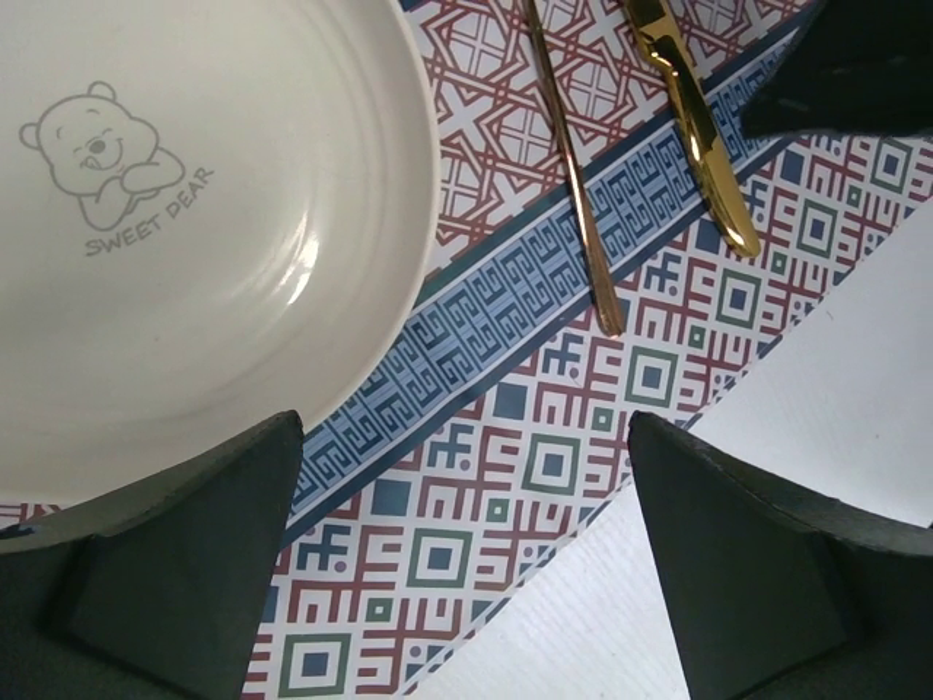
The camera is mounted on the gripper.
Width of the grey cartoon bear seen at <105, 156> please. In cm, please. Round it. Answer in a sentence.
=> The grey cartoon bear seen at <105, 156> has a width of 3 cm.
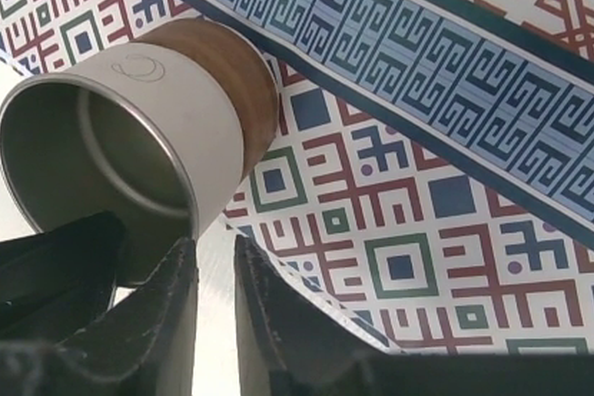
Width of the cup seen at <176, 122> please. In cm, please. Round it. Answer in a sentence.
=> The cup seen at <176, 122> has a width of 6 cm.
